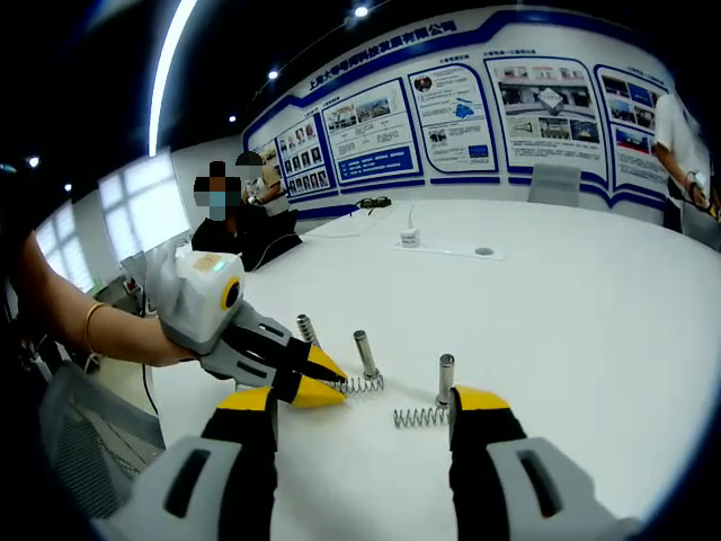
1. How much more depth does the point at (185, 149) have than the point at (239, 361)? In m, please.
2.852 meters
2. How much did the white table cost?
Can't tell from the photo.
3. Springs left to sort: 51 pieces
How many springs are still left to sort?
There are 51 pieces left to sort.
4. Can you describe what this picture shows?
Yellow-tipped grippers are working near small metal springs and pins on a large white table, in a room with people and blue-and-white display panels on the wall.
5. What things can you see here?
I can see metal springs, upright metal pins, yellow-tipped grippers, a white table, a few people, a chair and wall posters.
